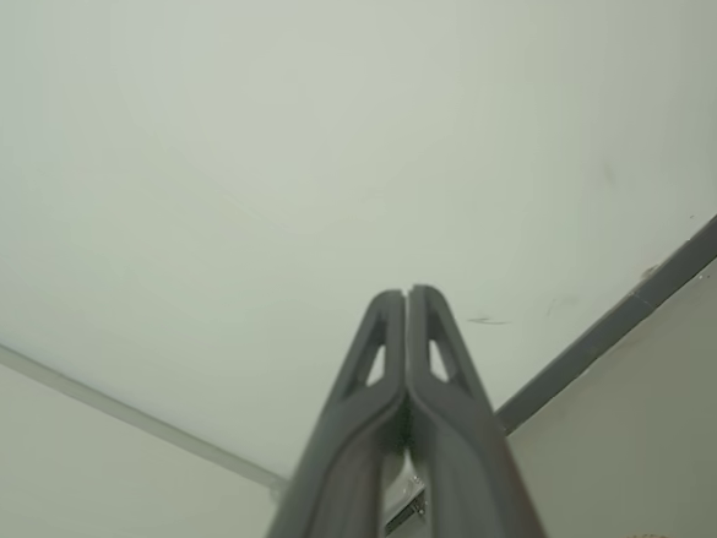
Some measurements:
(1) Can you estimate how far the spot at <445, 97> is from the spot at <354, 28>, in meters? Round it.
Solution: 0.12 m
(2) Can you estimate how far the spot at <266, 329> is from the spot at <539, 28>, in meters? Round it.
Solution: 0.52 m
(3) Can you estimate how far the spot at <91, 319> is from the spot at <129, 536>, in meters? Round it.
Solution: 0.33 m
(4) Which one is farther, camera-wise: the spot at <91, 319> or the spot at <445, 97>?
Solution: The spot at <91, 319>
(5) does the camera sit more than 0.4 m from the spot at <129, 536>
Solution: Yep
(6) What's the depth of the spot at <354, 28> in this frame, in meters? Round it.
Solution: 0.68 m
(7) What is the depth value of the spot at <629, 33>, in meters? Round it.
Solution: 0.65 m
